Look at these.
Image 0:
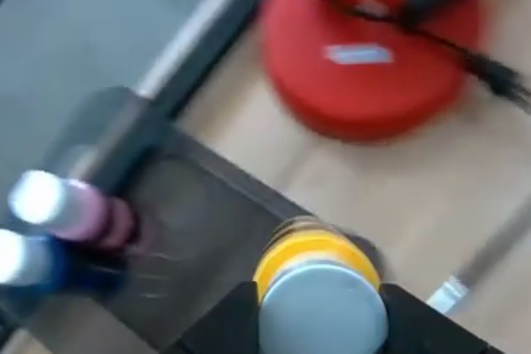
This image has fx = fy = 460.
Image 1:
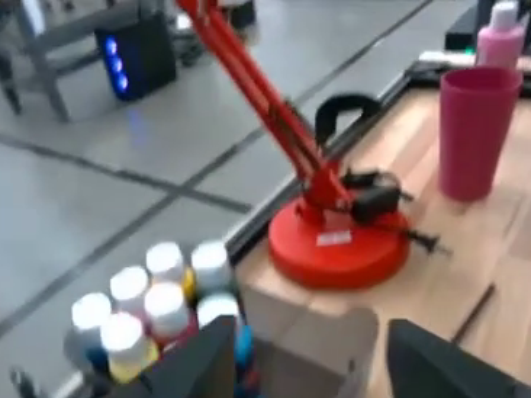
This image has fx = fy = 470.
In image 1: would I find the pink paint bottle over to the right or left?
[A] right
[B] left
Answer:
[A]
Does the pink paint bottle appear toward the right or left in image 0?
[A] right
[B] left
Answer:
[B]
